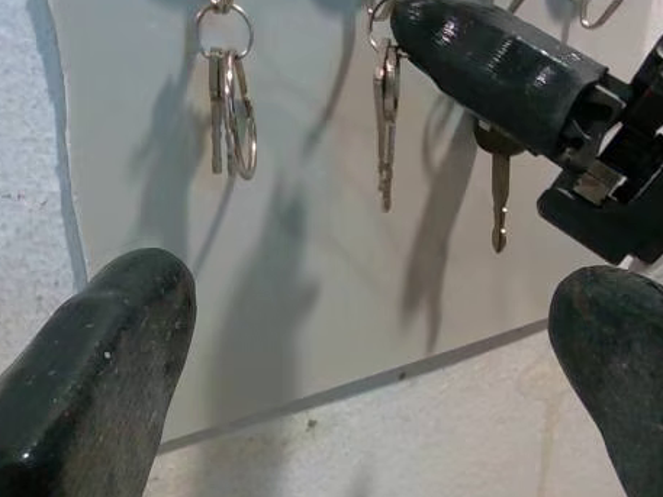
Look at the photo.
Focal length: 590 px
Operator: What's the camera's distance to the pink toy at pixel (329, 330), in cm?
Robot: I don't see a pink toy.
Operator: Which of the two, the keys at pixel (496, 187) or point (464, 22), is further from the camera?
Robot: The keys at pixel (496, 187).
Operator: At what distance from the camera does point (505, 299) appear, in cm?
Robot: 31.2 cm.
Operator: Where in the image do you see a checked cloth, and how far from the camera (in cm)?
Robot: I can't find the checked cloth in this picture.
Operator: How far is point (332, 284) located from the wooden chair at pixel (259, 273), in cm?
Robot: There isn't a wooden chair in this view.
